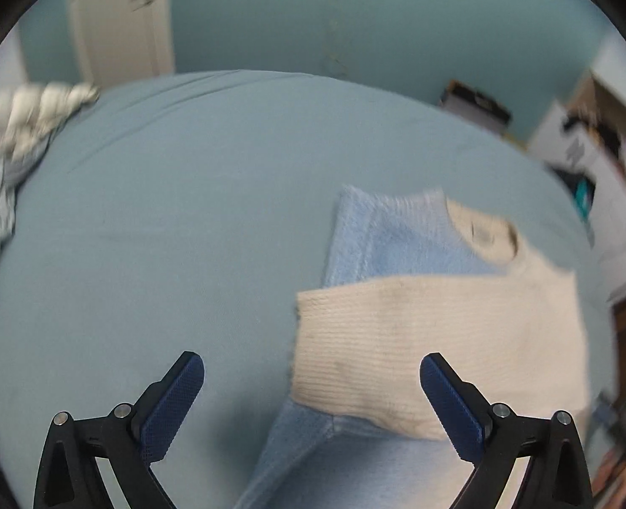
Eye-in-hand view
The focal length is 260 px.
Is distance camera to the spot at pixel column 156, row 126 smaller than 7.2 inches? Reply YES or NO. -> NO
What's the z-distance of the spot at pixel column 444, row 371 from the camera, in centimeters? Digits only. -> 8.7
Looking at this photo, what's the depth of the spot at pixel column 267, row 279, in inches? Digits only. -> 10.1
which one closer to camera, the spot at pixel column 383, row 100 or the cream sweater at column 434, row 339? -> cream sweater at column 434, row 339
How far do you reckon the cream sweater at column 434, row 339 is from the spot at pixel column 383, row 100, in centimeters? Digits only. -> 53.1
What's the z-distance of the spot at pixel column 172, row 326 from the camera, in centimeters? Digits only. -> 21.9
